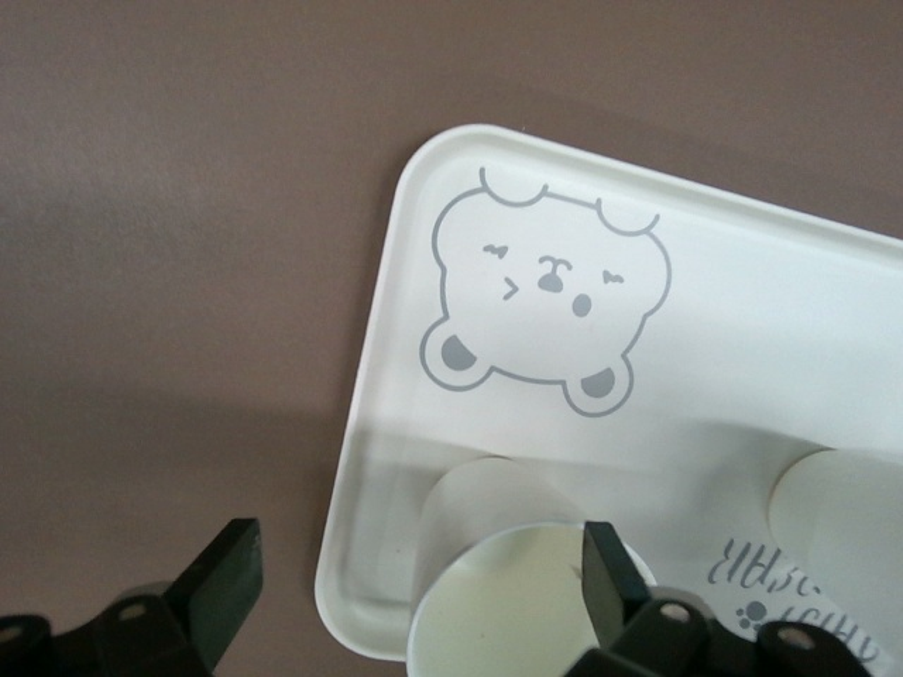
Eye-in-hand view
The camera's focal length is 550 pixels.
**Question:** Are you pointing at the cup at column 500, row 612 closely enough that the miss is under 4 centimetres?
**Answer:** No

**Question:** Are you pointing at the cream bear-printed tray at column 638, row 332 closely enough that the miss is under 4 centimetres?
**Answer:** No

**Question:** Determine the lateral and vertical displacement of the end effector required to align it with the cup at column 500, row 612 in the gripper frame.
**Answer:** Right 2.8 centimetres; down 4.8 centimetres

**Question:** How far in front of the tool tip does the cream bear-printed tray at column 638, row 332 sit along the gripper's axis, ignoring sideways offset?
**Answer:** Roughly 7.8 centimetres

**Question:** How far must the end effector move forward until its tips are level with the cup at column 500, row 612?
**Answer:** Roughly 4.6 centimetres

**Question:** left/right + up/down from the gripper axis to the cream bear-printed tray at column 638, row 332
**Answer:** Right 8.9 centimetres; up 6.1 centimetres

